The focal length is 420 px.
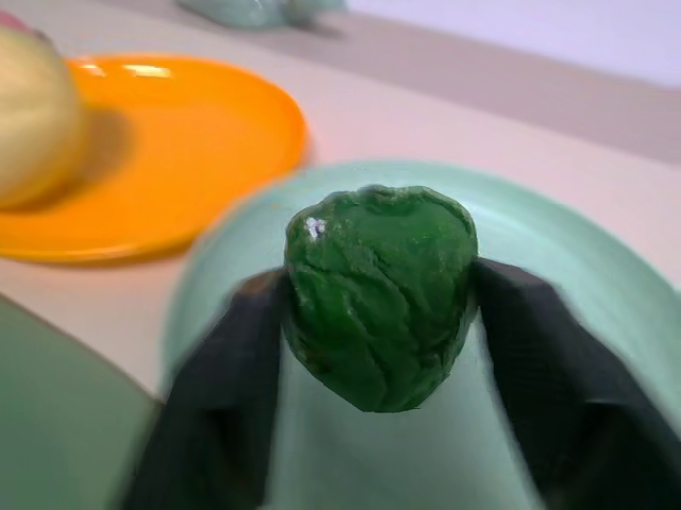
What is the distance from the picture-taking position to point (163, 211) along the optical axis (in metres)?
0.201

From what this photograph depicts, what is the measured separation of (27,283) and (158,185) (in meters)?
0.077

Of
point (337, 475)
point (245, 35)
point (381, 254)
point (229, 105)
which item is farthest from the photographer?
point (245, 35)

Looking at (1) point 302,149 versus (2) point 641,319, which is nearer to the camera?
(2) point 641,319

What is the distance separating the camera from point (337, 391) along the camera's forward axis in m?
0.100

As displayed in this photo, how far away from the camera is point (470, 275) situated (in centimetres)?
9.6

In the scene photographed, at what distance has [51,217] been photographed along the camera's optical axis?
0.630ft

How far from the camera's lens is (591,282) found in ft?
0.608

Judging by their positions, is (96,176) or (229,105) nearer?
(96,176)

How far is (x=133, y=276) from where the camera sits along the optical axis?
175 mm

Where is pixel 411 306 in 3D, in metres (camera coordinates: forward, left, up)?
(0.089, -0.016, -0.011)

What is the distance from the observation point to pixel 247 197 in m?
0.191

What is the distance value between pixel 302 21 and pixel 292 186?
1.119ft

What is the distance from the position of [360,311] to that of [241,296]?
2.5 centimetres

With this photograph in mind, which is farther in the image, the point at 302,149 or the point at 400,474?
the point at 302,149

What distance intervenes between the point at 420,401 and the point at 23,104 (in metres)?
0.191

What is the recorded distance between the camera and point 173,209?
0.202m

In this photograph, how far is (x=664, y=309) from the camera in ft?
0.544

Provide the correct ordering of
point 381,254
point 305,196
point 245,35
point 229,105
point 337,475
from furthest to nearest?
point 245,35 → point 229,105 → point 305,196 → point 337,475 → point 381,254

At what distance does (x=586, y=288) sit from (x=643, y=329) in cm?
2.7

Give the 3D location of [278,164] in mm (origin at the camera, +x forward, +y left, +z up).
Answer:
(233, 32, 49)

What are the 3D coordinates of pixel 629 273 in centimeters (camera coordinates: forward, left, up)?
(18.0, -12.7, -0.9)

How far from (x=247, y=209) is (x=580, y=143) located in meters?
0.268
